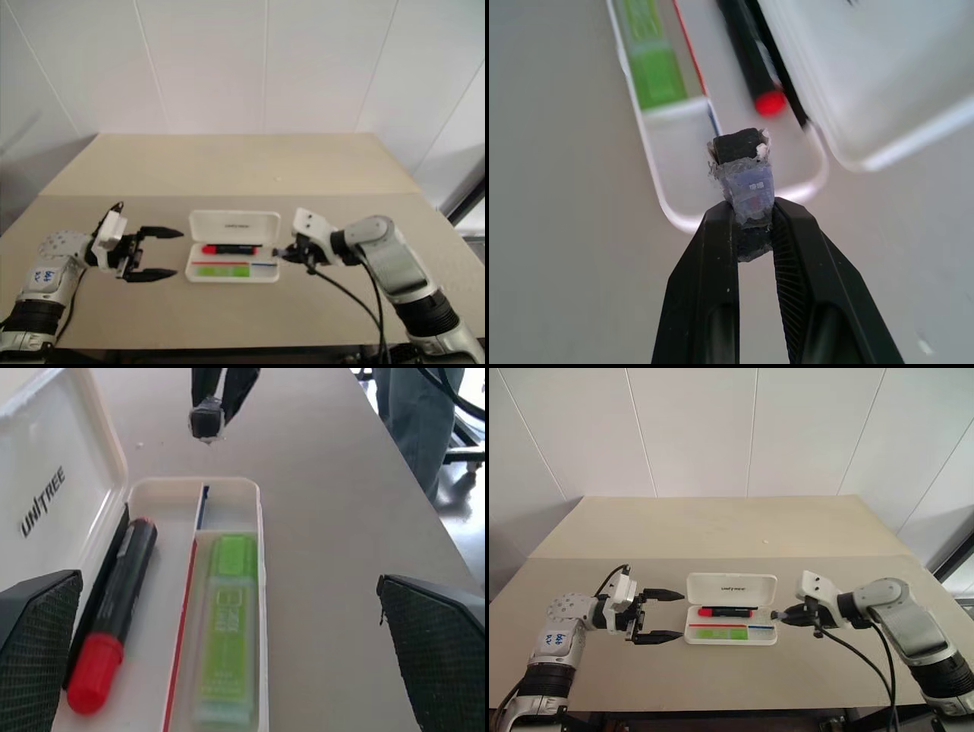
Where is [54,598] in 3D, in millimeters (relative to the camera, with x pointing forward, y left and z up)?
(82, 36, -9)

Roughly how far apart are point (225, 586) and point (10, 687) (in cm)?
15.3

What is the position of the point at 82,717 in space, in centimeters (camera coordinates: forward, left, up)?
(17.1, 6.5, -6.8)

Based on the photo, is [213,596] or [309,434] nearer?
[213,596]

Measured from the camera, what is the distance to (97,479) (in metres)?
0.244

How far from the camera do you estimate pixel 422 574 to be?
0.255 meters

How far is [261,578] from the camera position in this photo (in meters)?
0.224

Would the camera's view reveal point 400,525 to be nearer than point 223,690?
No

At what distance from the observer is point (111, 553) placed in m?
0.230

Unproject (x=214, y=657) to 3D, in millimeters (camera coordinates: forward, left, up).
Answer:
(182, 12, -45)

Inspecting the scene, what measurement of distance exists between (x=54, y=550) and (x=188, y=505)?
0.382 ft

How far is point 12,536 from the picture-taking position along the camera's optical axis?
0.158 m

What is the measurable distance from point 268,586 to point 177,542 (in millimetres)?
60

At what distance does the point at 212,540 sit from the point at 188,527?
0.025m

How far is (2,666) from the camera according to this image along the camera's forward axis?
60mm

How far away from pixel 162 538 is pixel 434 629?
0.663 ft

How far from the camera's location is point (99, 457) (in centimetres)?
24.6

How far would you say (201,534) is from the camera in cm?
25.7

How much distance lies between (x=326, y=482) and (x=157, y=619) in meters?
0.173

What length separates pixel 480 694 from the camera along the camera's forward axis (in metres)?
0.070

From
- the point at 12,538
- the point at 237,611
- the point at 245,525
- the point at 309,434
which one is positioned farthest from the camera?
the point at 309,434

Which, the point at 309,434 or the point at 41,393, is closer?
the point at 41,393

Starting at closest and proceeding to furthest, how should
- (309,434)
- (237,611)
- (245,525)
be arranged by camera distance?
(237,611), (245,525), (309,434)
